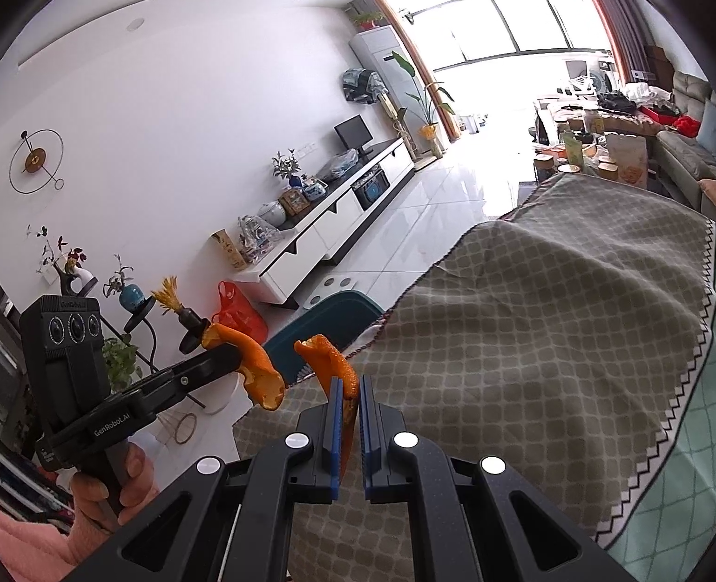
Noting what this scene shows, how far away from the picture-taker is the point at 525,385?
13.4 centimetres

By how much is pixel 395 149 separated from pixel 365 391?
2.748 m

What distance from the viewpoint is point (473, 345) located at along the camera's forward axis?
0.582 ft

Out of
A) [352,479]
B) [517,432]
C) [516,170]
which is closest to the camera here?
[517,432]

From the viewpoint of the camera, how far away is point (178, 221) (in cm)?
146.3

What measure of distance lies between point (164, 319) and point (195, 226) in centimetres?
59.8

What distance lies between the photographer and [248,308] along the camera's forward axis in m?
1.647

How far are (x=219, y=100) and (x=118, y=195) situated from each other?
980mm

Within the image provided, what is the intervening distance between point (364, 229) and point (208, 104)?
1532 millimetres

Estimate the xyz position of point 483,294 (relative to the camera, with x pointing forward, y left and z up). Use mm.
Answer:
(201, -95, -1)

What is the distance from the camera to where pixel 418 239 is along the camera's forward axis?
1739mm

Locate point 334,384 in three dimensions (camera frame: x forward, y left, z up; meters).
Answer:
(0.110, 0.009, -0.037)

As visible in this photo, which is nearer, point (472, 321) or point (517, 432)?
point (517, 432)

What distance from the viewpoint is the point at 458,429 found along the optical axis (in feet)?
0.452

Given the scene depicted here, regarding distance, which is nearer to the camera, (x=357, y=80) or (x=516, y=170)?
(x=516, y=170)

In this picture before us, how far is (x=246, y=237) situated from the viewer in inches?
66.47

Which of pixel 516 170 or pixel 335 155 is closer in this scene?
pixel 516 170

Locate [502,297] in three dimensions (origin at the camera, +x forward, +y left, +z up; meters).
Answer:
(0.193, -0.107, -0.004)

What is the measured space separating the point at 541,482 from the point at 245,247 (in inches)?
72.16

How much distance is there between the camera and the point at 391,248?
70.77 inches

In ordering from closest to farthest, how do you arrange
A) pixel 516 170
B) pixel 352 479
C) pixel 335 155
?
pixel 352 479 → pixel 516 170 → pixel 335 155

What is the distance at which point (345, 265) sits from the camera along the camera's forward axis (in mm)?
1890

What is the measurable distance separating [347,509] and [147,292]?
1721 mm
